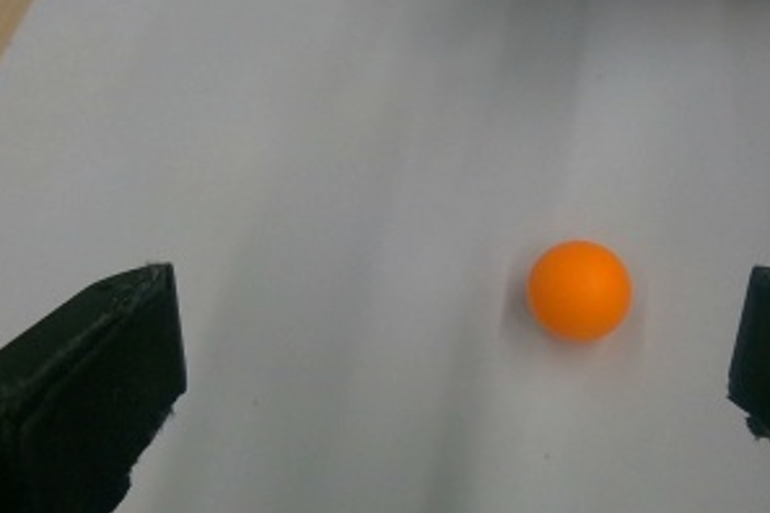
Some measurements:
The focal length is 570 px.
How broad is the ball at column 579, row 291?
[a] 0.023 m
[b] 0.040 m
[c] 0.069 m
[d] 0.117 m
b
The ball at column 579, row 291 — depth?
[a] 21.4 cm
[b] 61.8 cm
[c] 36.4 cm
a
